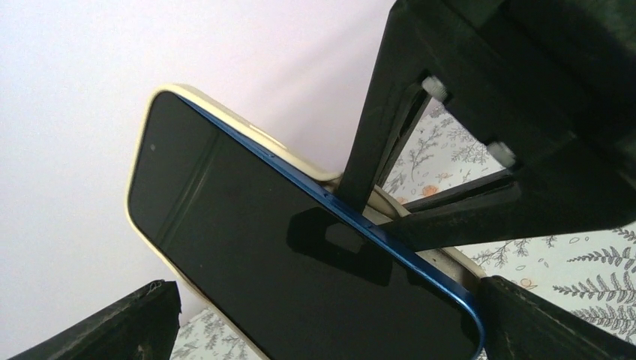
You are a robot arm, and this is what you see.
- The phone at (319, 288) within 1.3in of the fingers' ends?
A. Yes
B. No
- A. Yes
